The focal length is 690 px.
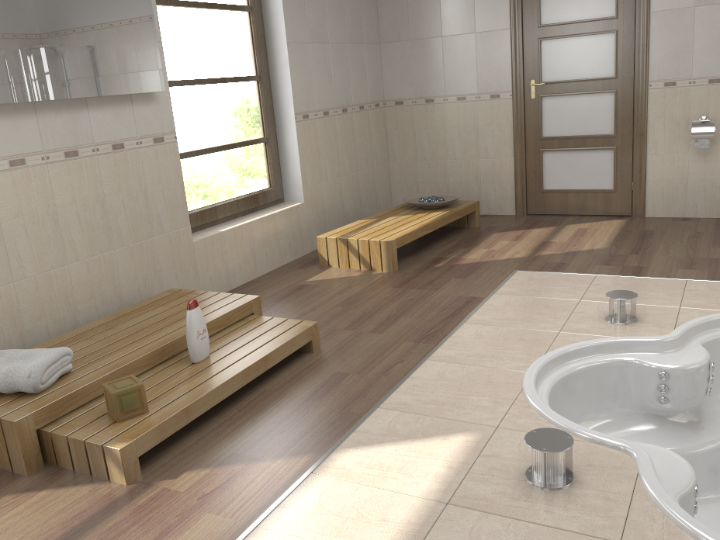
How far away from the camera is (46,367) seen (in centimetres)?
264

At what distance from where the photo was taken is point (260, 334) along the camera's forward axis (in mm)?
3287

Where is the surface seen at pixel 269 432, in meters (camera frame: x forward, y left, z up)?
(2.63, 0.35, -0.62)

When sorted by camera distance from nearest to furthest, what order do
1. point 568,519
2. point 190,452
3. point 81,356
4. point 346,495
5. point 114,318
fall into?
point 568,519
point 346,495
point 190,452
point 81,356
point 114,318

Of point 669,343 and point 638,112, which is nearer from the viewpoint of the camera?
point 669,343

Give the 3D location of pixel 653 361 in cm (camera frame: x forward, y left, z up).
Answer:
(305, -130, -41)

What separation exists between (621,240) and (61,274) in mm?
3696

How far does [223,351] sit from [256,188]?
218 cm

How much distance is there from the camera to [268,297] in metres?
4.34

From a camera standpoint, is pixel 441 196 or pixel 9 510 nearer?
pixel 9 510

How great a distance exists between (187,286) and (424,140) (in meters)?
2.96

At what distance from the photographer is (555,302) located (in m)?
3.78

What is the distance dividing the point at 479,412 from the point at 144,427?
124 centimetres

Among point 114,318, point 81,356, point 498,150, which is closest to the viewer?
point 81,356

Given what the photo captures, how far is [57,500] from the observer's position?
2306 mm

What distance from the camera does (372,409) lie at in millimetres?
2739

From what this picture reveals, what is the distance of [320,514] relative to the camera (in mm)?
2107

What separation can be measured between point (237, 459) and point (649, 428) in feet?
6.17

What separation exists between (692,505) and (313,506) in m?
1.20

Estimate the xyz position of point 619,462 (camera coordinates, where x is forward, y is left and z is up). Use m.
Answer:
(2.23, -0.84, -0.62)

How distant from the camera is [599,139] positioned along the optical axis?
560 centimetres

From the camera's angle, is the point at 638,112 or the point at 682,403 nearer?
the point at 682,403

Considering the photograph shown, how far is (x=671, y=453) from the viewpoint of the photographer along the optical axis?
7.69 ft
